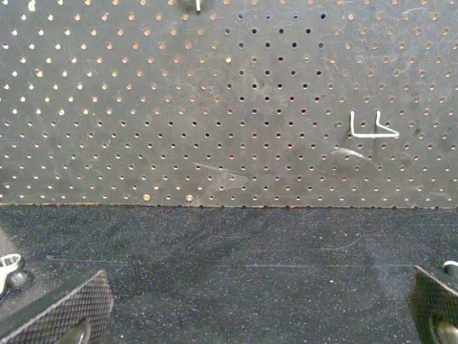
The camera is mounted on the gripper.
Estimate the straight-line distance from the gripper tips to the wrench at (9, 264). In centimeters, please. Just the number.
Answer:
30.9
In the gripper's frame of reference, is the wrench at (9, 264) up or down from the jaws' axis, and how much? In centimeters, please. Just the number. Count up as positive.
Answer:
-13.4
